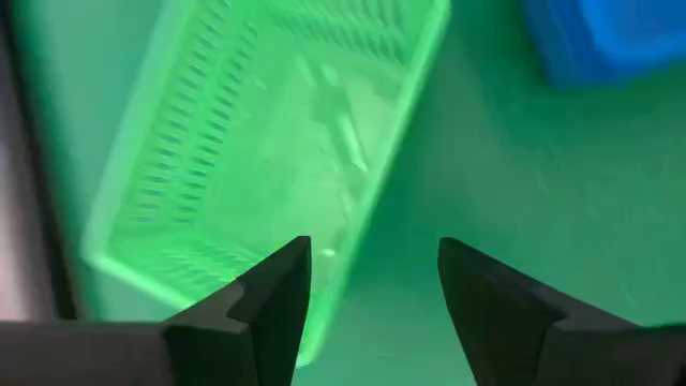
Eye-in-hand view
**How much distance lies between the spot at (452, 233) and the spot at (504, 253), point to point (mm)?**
26 mm

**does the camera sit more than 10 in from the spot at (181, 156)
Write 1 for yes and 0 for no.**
0

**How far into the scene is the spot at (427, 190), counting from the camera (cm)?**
17.7 cm

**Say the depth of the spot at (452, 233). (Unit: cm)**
17.4 cm

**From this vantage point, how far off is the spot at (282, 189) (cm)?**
18.8 cm

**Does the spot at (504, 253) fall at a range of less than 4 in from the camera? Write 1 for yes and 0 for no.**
0

